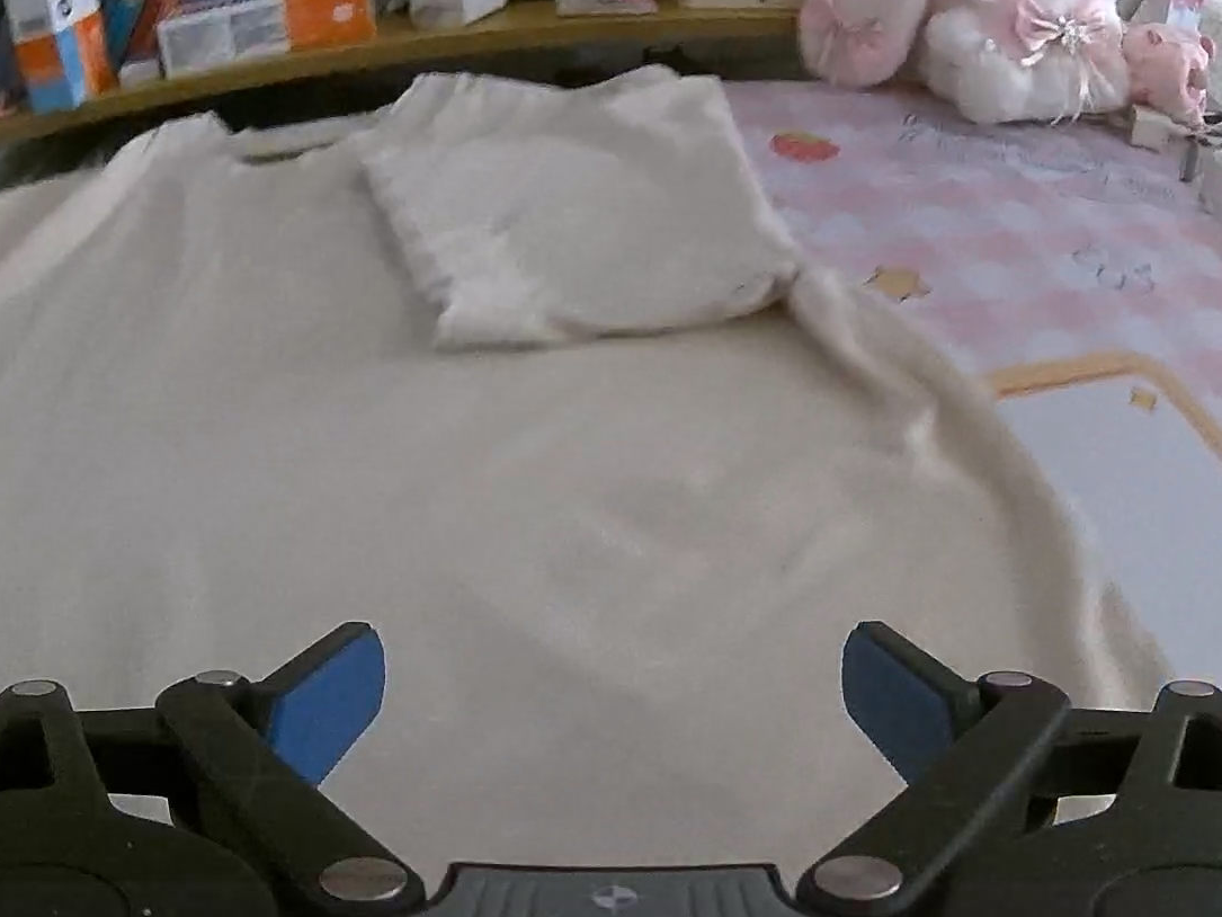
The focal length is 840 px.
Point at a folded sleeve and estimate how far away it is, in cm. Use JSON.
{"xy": [581, 225], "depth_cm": 35.0}
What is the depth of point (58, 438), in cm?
26.1
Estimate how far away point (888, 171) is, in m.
0.406
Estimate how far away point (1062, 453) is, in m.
0.249
